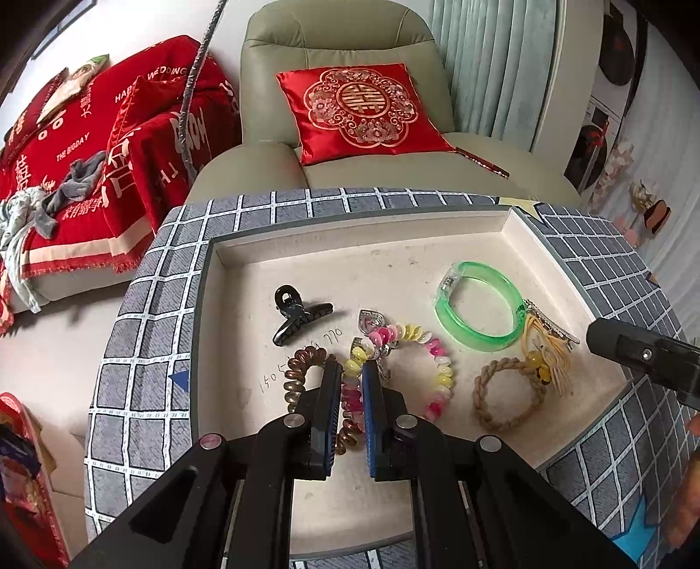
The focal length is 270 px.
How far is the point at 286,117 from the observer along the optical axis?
676 mm

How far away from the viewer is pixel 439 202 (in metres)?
0.294

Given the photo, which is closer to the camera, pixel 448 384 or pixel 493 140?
pixel 448 384

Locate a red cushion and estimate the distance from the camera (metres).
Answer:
[363, 110], 0.575 metres

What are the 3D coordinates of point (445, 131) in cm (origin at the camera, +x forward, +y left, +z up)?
(82.7, -34.4, 62.6)

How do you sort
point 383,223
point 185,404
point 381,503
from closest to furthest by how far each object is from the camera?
point 381,503, point 185,404, point 383,223

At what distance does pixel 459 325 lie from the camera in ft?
0.548

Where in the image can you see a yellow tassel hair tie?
(547, 355)

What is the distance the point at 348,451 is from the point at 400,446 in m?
0.070

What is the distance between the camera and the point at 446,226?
0.237 meters

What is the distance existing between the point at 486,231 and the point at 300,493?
10.98 inches

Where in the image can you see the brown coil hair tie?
[302, 363]

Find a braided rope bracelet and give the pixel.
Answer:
(503, 394)

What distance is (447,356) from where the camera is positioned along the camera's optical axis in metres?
0.167

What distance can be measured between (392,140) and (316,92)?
252 mm

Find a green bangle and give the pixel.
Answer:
[481,307]

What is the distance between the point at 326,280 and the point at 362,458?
0.129 m

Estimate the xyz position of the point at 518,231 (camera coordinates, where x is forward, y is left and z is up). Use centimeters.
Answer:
(23.5, -17.1, 7.0)

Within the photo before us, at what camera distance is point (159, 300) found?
0.193m

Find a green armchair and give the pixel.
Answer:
(333, 66)

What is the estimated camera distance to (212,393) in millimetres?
135

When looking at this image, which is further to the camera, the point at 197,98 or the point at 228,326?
the point at 197,98

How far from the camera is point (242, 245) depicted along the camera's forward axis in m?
0.199
